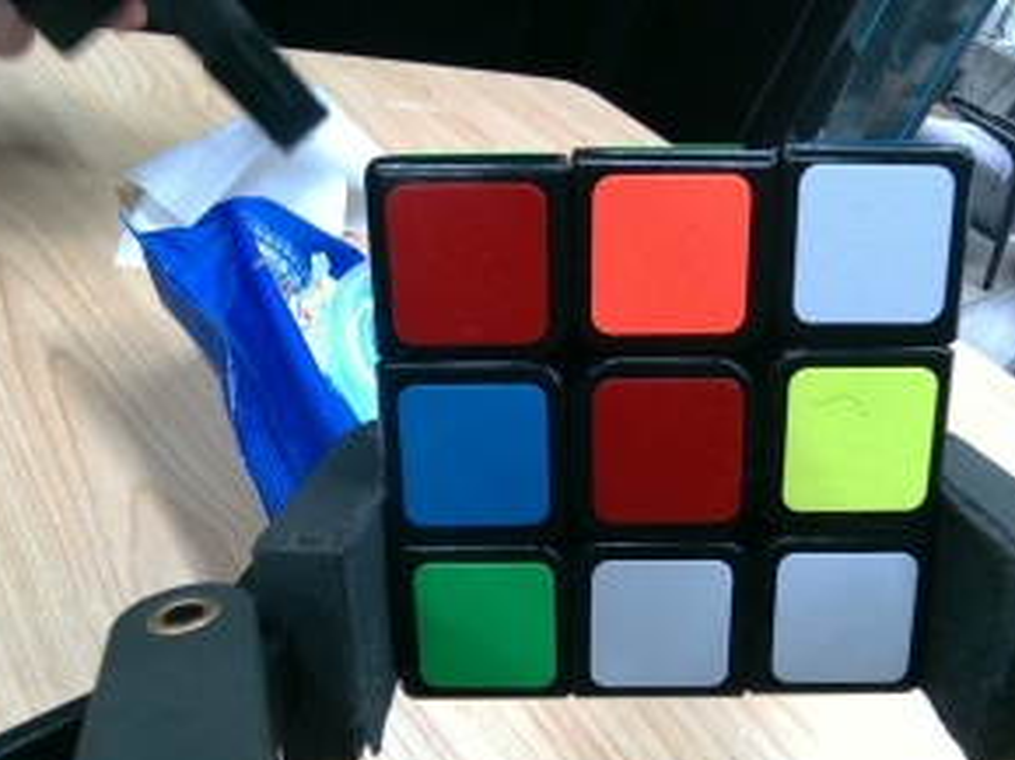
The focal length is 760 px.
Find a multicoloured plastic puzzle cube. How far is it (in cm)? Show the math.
Location: (666, 313)
Opposite edges: (383, 425), (943, 416)
Size in the image = √((943 − 383)² + (425 − 416)²) = 560 px
Actual size ≈ 5.7 cm
Distance = focal length × actual size / size in the image = 760 × 5.7 / 560 = 7.7 cm
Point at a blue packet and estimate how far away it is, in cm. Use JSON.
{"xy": [257, 278], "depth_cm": 19.0}
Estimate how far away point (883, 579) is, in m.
0.081
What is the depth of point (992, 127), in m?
3.006
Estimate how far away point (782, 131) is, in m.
1.380
